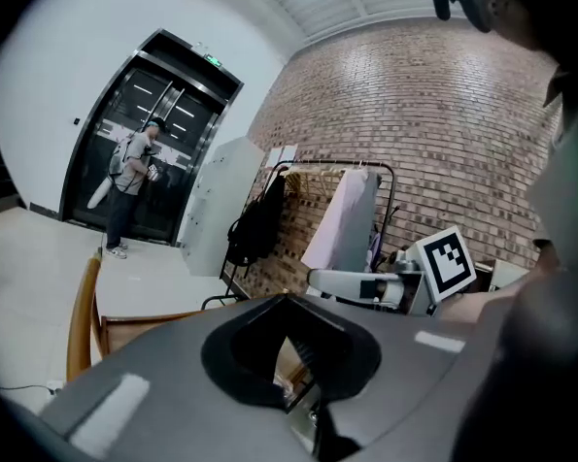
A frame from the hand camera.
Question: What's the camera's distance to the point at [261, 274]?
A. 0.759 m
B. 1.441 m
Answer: B

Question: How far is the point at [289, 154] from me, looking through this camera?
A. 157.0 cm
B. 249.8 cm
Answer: A

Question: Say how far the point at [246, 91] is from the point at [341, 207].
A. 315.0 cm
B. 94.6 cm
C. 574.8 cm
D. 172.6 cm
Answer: A

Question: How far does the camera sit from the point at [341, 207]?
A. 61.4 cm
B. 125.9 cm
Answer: A

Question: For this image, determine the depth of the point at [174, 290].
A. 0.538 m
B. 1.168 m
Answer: B

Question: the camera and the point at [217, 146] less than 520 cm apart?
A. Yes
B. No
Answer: A

